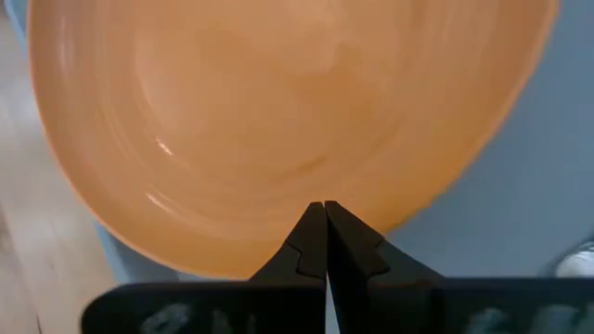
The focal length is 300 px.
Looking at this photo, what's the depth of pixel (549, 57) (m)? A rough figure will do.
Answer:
0.11 m.
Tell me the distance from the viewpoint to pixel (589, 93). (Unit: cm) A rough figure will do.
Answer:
10 cm.
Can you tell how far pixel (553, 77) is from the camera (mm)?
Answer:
108 mm.
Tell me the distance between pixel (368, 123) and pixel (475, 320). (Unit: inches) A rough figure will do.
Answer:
4 in.
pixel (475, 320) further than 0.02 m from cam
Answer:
Yes.
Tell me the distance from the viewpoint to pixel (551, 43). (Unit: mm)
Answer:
108 mm.
